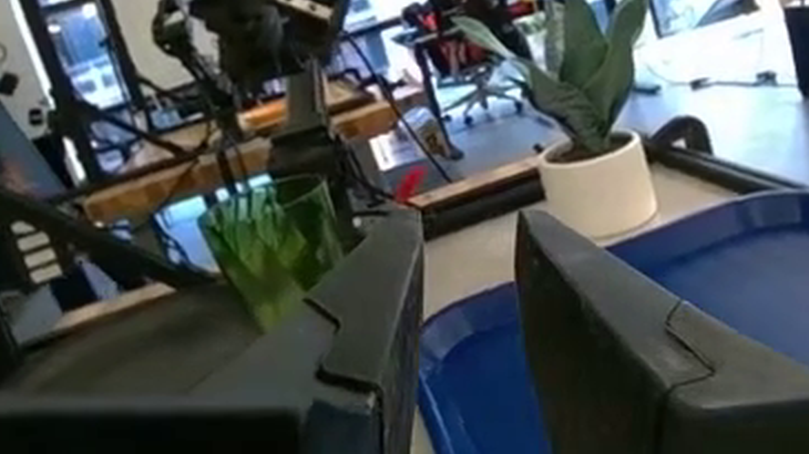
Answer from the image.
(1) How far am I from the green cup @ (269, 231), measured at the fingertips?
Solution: ~15.2 inches
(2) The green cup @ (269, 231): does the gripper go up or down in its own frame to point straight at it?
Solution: down
